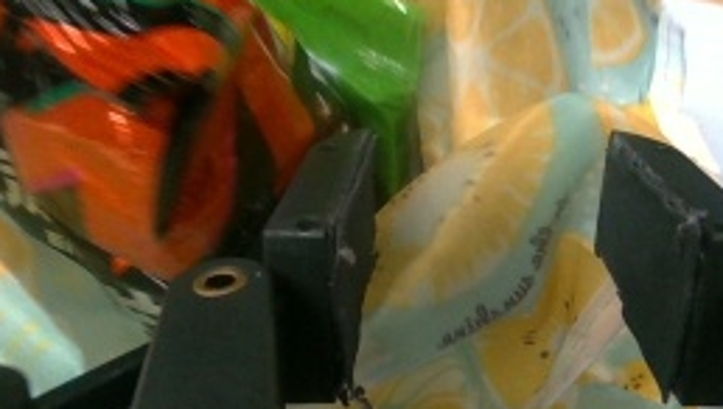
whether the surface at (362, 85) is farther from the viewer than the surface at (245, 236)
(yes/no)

yes

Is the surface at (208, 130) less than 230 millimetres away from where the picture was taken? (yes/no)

yes

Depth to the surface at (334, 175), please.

approx. 87 millimetres

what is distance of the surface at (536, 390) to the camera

approx. 168 millimetres

